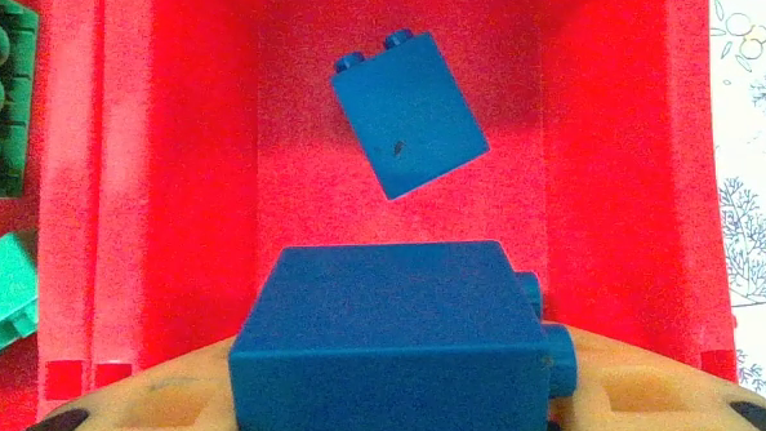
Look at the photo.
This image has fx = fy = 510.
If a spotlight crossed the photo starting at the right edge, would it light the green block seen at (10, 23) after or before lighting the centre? After.
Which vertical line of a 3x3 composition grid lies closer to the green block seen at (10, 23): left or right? Left.
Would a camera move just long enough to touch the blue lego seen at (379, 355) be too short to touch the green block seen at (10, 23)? Yes.
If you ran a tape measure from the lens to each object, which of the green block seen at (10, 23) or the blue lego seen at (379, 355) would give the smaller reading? The blue lego.
